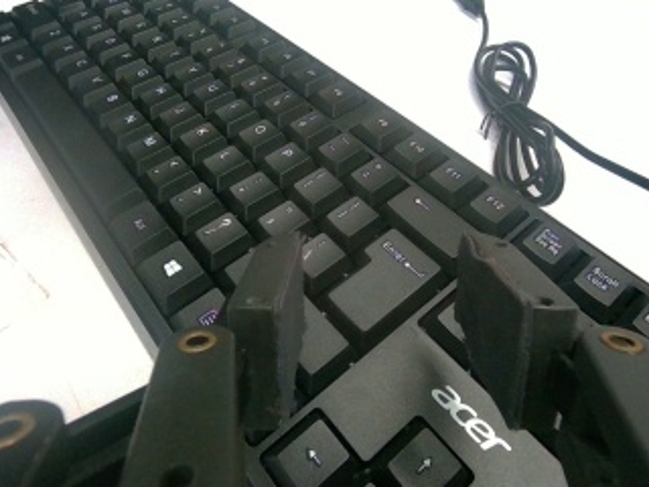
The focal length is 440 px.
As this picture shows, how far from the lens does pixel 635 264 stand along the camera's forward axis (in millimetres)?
162

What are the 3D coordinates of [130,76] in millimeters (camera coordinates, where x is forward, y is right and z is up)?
(206, -89, 77)

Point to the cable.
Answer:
(522, 130)

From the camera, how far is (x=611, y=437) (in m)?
0.055

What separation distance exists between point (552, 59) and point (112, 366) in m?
0.268

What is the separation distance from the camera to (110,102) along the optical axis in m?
0.196

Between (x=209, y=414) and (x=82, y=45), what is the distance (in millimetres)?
242

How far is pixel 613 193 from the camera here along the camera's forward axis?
183 mm

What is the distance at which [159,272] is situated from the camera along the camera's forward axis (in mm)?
142

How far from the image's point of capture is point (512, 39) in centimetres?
26.1

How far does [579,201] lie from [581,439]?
0.142 metres

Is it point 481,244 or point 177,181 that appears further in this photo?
point 177,181

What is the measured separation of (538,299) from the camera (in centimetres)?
7.2

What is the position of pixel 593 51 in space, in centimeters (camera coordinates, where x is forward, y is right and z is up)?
(25.2, 15.9, 11.3)

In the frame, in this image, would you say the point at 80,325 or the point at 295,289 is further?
the point at 80,325

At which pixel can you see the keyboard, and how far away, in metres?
[218,130], 0.180 metres

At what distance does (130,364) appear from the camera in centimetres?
14.4

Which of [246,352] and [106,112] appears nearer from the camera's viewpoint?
[246,352]

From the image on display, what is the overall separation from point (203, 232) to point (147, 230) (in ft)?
0.067
